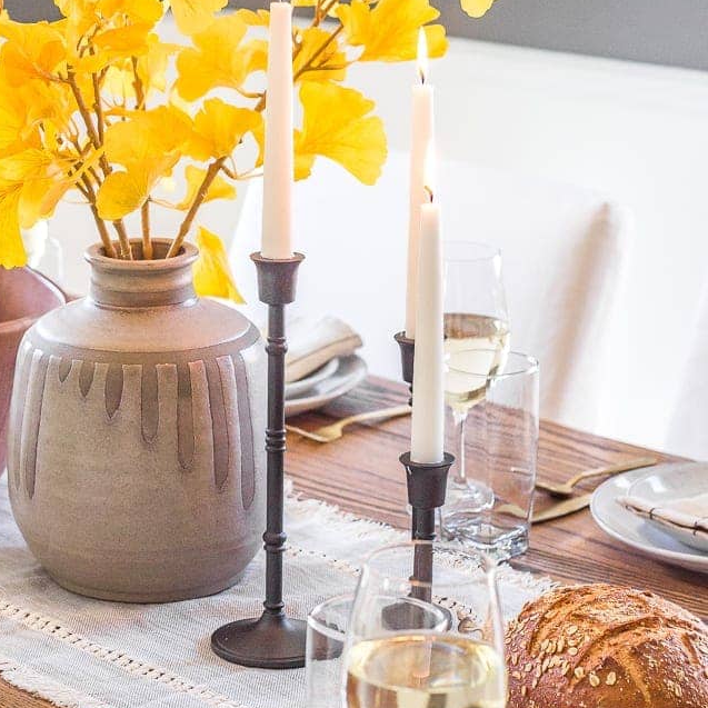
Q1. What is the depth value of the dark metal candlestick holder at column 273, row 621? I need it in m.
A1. 1.87

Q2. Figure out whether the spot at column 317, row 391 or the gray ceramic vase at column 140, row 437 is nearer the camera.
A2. gray ceramic vase at column 140, row 437

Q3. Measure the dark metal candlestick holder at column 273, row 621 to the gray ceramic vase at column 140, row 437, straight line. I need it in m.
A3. 0.15

